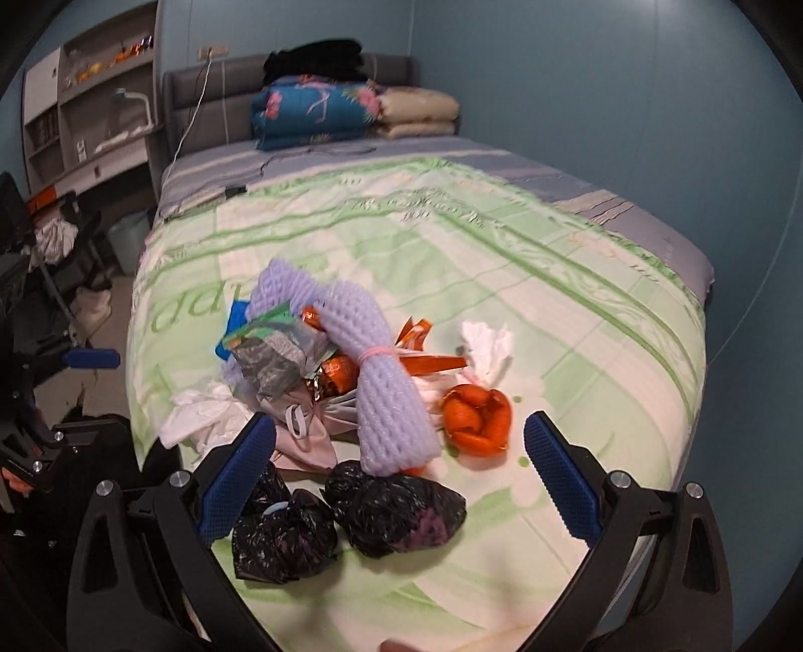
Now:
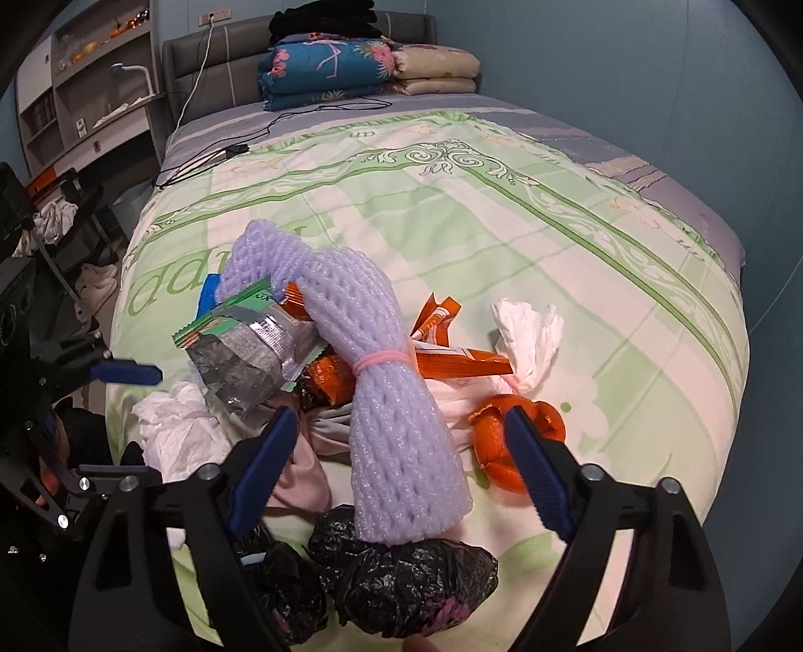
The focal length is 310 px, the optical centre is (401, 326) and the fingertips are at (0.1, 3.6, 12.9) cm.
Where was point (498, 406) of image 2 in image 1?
[458, 391]
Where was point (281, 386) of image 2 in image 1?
[305, 376]
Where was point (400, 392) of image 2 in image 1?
[391, 371]
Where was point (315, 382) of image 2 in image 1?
[327, 375]
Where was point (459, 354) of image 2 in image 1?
[430, 355]
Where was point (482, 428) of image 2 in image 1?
[448, 408]
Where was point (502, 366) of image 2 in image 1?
[460, 362]
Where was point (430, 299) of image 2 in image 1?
[409, 321]
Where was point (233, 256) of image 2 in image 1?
[259, 284]
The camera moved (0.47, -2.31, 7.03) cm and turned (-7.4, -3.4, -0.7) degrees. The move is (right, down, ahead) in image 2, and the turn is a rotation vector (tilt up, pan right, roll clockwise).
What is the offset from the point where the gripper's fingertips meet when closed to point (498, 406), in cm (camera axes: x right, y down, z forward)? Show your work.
Same point in image 1: (458, 391)
Lens distortion: small
Corrected for the turn = (458, 391) rotated by (7.4, 3.4, 0.7) degrees = (475, 351)
Shift in y = 351 - 406 = -55 px
Pixels from centre = 351 - 326 = 25 px
Depth = (focal length × move down - pixels from centre × move ahead) / shift = (310 × (-2.31) - 25 × 7.03) / (-55) = (-716.1 - 175.75) / (-55) = -891.85 / (-55) = 16.2 cm
Right of the camera ≈ 5.4 cm
Down from the camera ≈ 4.5 cm
From the fingertips = (right, down, depth) - fingertips = (5.4, 4.5, 16.2) - (0.1, 3.6, 12.9) = (5.3, 0.9, 3.3) cm
Is that point where the fingertips would close? no
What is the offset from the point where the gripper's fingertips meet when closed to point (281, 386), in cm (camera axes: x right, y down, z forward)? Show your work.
Same point in image 1: (305, 376)
Lens distortion: small
Corrected for the turn = (305, 376) rotated by (7.4, 3.4, 0.7) degrees = (326, 334)
Shift in y = 334 - 386 = -52 px
Pixels from centre = 334 - 326 = 8 px
Depth = (focal length × move down - pixels from centre × move ahead) / shift = (310 × (-2.31) - 8 × 7.03) / (-52) = (-716.1 - 56.24) / (-52) = -772.34 / (-52) = 14.9 cm
Right of the camera ≈ -6.1 cm
Down from the camera ≈ 3.1 cm
From the fingertips = (right, down, depth) - fingertips = (-6.1, 3.1, 14.9) - (0.1, 3.6, 12.9) = (-6.2, -0.5, 2.0) cm
Is that point where the fingertips would close? no
